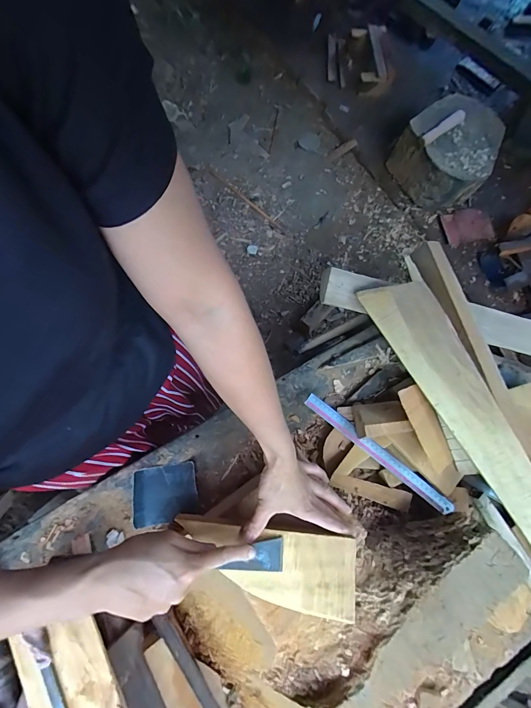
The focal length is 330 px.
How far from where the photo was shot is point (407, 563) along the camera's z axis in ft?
1.63

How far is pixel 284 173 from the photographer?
1.57 m

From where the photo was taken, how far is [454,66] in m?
1.65

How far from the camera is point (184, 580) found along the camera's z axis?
346 millimetres

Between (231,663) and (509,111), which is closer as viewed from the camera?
(231,663)

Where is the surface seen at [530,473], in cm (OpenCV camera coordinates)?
(42.1, 19.0, 53.1)

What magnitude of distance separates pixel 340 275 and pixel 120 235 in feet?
1.91

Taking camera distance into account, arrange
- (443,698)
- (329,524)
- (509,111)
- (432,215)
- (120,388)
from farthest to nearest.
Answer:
1. (509,111)
2. (432,215)
3. (443,698)
4. (329,524)
5. (120,388)

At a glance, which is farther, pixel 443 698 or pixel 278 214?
pixel 278 214

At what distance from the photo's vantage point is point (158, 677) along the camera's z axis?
49.9 cm

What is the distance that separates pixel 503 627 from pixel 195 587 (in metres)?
0.52

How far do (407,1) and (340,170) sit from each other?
28.80 inches

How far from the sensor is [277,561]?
1.386 ft

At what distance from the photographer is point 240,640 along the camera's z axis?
19.25 inches

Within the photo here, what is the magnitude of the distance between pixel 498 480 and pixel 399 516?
17.0cm

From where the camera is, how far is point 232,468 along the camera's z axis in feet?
2.09

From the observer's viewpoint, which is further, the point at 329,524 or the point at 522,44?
the point at 522,44

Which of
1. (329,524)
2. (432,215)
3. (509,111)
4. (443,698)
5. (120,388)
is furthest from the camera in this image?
(509,111)

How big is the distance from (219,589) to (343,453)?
0.30 metres

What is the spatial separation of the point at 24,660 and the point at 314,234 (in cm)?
150.9

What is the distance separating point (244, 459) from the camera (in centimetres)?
64.4

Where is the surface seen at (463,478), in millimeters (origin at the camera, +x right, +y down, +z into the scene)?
(372, 232, 626)

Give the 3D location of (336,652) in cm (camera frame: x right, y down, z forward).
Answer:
(9.5, 40.3, 45.1)
